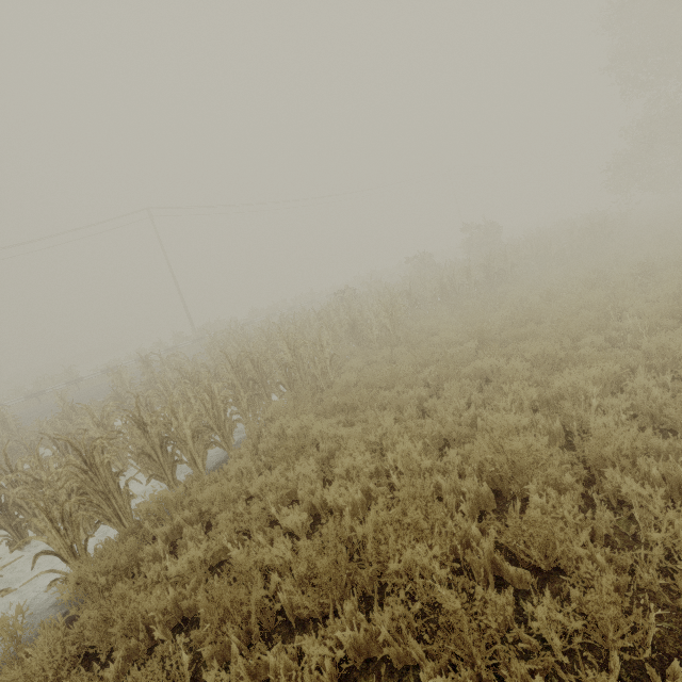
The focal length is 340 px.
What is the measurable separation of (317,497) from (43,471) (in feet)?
14.9

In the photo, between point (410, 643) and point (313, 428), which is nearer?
point (410, 643)

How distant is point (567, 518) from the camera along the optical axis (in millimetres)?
3059

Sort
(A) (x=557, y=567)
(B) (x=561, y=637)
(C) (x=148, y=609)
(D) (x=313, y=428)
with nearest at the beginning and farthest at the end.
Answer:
(B) (x=561, y=637) → (A) (x=557, y=567) → (C) (x=148, y=609) → (D) (x=313, y=428)

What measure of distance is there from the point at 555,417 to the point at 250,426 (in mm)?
5845

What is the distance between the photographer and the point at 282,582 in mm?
3389

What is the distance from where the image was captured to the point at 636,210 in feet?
106

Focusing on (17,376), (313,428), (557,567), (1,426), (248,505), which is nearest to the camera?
(557,567)

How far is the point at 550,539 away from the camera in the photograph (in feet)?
9.89

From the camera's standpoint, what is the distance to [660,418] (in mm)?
4570

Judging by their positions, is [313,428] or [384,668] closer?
[384,668]

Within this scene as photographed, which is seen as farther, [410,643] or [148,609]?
[148,609]

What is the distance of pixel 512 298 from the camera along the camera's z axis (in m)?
11.2

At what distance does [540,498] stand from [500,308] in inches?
365

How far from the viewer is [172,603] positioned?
3.68 metres

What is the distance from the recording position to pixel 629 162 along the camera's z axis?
2320 centimetres

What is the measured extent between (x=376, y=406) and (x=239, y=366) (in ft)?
14.4

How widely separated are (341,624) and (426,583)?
84cm

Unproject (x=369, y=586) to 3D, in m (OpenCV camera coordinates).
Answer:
(0.29, 2.49, 3.45)

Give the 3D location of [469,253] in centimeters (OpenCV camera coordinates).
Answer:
(930, -636, 2469)

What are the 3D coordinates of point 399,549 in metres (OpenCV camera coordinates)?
(0.57, 2.06, 3.37)

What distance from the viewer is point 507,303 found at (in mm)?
11148
